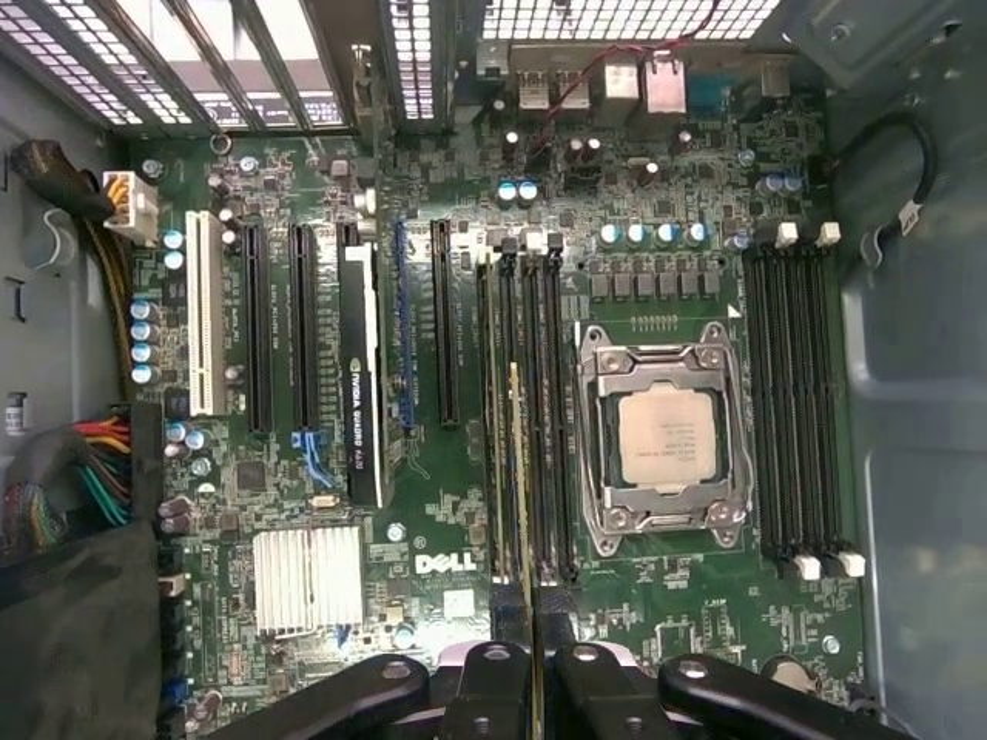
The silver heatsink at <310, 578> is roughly 0.043 metres across.
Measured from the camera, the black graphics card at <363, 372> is 0.201 metres away.
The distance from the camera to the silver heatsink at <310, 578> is 0.256 metres.
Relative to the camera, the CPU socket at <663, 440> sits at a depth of 0.269 metres.
